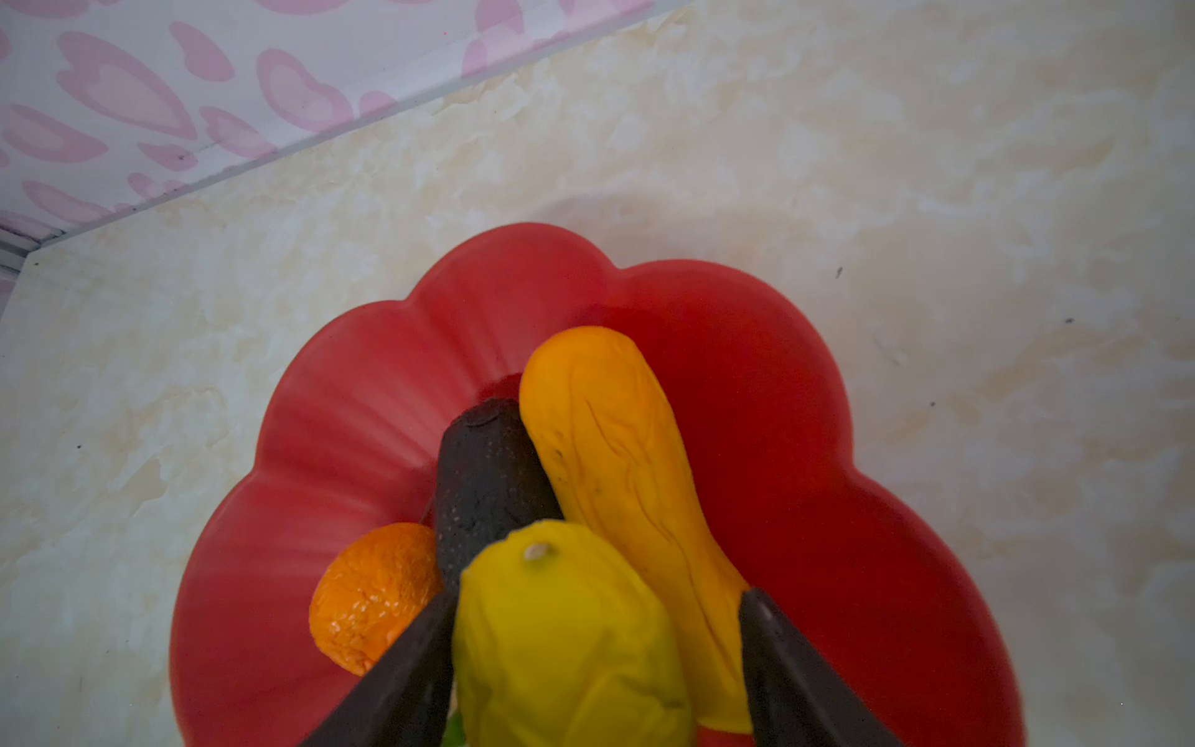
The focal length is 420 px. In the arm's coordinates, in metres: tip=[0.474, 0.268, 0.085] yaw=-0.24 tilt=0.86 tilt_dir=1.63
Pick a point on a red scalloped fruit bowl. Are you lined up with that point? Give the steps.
Red scalloped fruit bowl: pixel (815, 533)
Going straight down, the gripper lands at: (589, 614)
Error right in the picture: about 0.054 m
Error up in the picture: about 0.015 m
Picture right, in the arm's axes = (cos(yaw), sin(yaw)) = (cos(-0.24), sin(-0.24)) = (0.971, -0.238)
Picture up, in the arm's axes = (-sin(yaw), cos(yaw)) = (0.238, 0.971)
Move = error right * picture right + error up * picture up = 0.054 * (0.971, -0.238) + 0.015 * (0.238, 0.971) = (0.056, 0.002) m
Goal = tip + move = (0.474, 0.268) + (0.056, 0.002) = (0.530, 0.270) m
Length of the move = sqrt(0.056^2 + 0.002^2) = 0.056 m
Lined up (within 0.02 m)? 0.056 >= 0.02, so no
